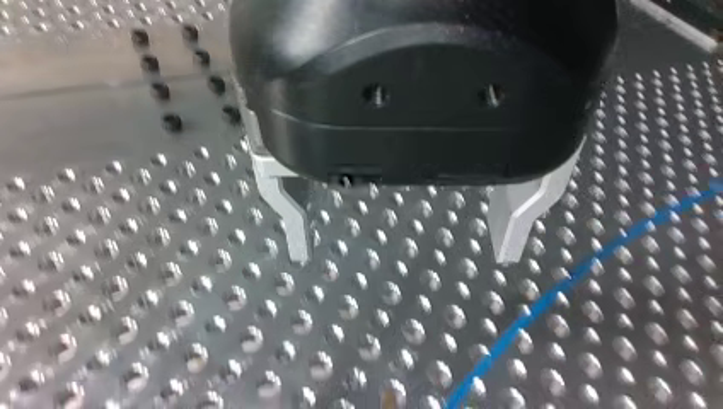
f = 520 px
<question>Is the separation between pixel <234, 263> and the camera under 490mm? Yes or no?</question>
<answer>yes</answer>
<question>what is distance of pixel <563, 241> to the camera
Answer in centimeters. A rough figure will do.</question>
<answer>It's 25cm away.</answer>
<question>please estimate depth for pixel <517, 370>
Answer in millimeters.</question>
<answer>The depth is 201mm.</answer>
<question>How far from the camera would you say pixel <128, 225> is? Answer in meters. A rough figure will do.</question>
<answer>It's roughly 0.22m from the lens.</answer>
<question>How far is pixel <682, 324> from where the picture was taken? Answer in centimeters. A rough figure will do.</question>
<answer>Looks like 23cm.</answer>
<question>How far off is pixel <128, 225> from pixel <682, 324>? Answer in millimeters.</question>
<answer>Around 246mm, point to point.</answer>
